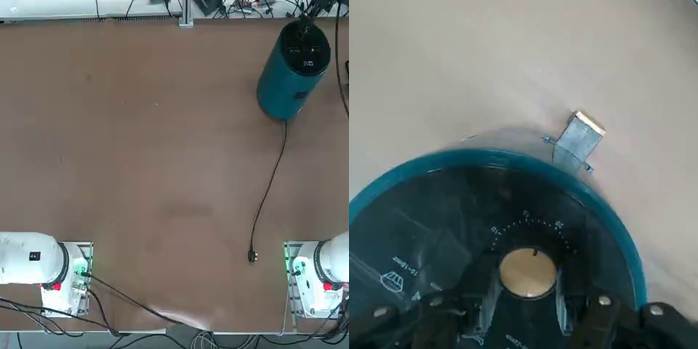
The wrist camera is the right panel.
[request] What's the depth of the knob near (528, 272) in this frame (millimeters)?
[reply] Depth: 146 mm.
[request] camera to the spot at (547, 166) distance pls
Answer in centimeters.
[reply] 16.1 cm, roughly.
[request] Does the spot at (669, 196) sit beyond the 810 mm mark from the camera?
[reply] no
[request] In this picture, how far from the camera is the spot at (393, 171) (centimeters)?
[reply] The depth is 16.8 cm.
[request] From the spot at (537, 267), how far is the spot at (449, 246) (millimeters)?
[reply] That's roughly 57 mm.
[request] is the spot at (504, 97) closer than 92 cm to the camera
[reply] yes
